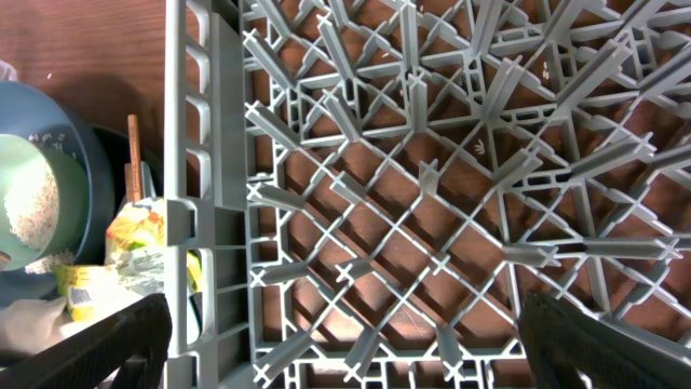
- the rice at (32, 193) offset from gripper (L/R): 28.7 cm left.
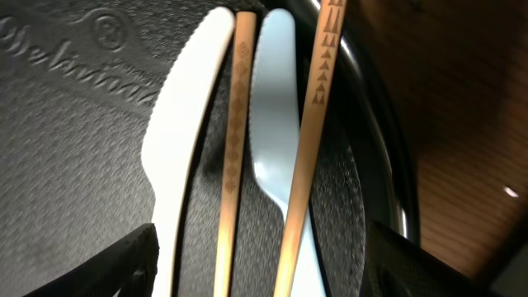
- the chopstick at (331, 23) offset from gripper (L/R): 2.2 cm right.
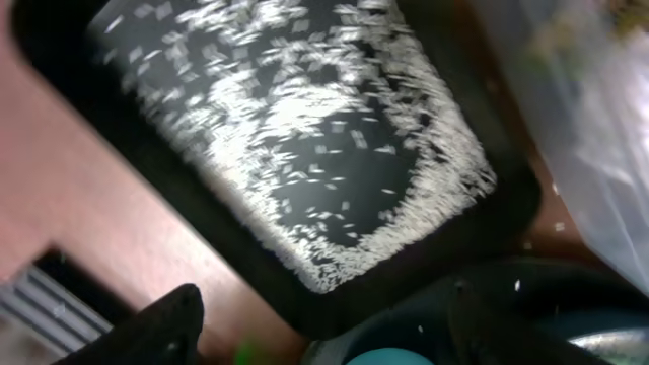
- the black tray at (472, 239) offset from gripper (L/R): 9.9 cm right.
